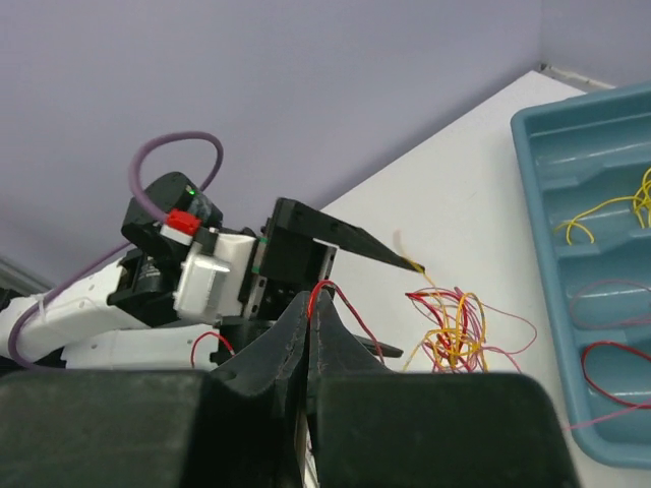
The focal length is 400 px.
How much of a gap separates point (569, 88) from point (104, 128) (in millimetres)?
816

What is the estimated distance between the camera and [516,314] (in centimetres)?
55.0

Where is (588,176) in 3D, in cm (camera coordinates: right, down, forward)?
(37.3, -10.1, 56.8)

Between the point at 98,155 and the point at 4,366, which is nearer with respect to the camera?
the point at 4,366

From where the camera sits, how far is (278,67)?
61.5cm

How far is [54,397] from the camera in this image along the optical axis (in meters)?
0.03

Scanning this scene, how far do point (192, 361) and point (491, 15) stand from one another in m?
0.75

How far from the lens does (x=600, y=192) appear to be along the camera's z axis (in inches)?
22.31

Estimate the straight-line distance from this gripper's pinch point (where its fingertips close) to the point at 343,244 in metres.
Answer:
0.16

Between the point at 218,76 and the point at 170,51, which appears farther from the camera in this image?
the point at 218,76

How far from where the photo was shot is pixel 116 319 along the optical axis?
0.43 m

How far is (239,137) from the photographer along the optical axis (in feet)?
2.19

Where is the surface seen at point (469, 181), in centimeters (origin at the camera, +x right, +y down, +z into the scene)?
(25.4, -11.7, 71.7)

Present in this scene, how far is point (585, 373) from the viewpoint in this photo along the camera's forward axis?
1.499 feet

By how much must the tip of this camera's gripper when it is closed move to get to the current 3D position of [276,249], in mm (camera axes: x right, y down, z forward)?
(-32, -17, 146)

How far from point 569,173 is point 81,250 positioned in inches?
31.80

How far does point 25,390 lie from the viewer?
0.109 feet

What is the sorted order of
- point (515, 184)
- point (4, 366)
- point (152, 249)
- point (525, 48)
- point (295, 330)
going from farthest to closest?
1. point (525, 48)
2. point (515, 184)
3. point (4, 366)
4. point (152, 249)
5. point (295, 330)

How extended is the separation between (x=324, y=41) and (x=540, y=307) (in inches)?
19.78

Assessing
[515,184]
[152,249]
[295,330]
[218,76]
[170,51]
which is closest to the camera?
[295,330]

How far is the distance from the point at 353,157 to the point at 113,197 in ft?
1.42

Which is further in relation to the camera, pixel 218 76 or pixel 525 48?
pixel 525 48

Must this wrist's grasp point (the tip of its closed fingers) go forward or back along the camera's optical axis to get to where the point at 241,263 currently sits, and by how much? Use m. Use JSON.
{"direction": "forward", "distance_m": 0.130}

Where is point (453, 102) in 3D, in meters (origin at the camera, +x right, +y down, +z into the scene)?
(0.251, -0.289, 0.799)

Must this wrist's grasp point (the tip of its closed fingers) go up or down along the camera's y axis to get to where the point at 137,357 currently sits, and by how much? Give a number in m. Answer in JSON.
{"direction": "down", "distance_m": 0.119}

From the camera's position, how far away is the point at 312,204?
0.83 m

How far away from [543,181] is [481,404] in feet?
2.15
